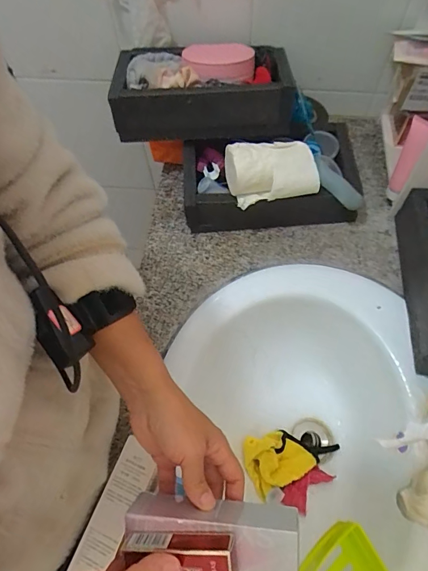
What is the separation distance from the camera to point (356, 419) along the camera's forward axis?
2.069 ft

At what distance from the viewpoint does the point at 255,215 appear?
2.040ft

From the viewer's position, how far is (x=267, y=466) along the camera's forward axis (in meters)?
0.594

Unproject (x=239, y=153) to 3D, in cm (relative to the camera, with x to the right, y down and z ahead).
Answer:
(3.9, -19.7, 58.3)

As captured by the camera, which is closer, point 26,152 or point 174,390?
point 26,152

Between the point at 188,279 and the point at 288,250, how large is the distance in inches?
6.97

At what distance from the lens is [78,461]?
15.93 inches

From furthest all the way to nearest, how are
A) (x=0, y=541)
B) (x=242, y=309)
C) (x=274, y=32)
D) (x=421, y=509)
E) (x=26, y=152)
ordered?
(x=274, y=32) → (x=242, y=309) → (x=0, y=541) → (x=26, y=152) → (x=421, y=509)

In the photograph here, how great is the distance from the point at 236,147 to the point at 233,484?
450 mm

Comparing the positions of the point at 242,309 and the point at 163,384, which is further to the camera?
the point at 242,309

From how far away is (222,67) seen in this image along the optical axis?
630 millimetres

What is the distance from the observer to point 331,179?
61.0 cm

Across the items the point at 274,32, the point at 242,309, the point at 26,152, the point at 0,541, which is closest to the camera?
the point at 26,152

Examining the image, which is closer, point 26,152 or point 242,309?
point 26,152

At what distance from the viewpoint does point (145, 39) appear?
2.155 ft

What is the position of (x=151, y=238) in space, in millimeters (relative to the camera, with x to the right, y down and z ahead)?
(-109, -83, 686)

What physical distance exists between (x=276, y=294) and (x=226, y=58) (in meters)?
0.398

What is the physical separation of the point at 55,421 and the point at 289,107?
1.788 ft

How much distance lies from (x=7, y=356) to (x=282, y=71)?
0.588 m

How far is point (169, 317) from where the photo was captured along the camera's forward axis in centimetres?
61.7

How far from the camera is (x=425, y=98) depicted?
64.6 cm

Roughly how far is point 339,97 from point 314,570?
2.647 feet

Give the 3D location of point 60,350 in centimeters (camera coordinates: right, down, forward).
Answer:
(-12.8, 5.4, 32.4)
